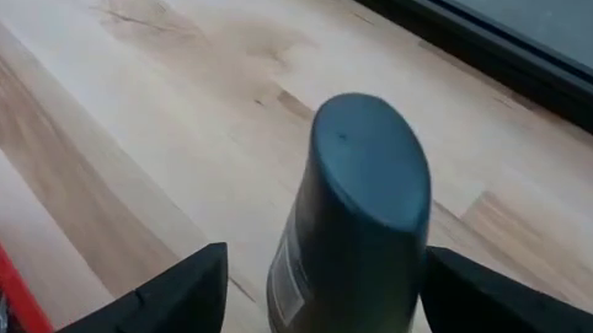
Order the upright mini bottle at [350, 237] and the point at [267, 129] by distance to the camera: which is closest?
upright mini bottle at [350, 237]

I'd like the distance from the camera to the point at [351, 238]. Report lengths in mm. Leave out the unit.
75

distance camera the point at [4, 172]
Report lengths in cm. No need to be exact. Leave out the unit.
19

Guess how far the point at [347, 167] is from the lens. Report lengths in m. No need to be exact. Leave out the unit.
0.07

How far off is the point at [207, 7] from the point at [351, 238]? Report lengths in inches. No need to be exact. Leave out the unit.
10

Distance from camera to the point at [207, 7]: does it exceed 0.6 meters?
no

